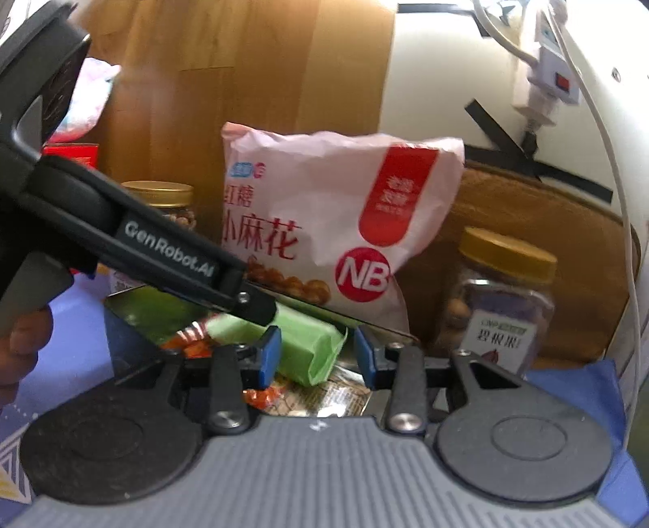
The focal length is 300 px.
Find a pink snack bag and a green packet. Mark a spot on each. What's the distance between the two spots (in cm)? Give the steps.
Pink snack bag: pixel (325, 215), depth ≈ 24.3 cm
Green packet: pixel (312, 343), depth ≈ 18.4 cm
Difference in the image plane ≈ 8.9 cm
Depth difference = 24.3 − 18.4 = 5.9 cm
Distance = √(difference in the image plane² + depth difference²) = √(8.9² + 5.9²) = 10.7 cm
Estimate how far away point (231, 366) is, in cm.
8.0
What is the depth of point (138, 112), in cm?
34.5
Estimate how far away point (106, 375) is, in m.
0.20
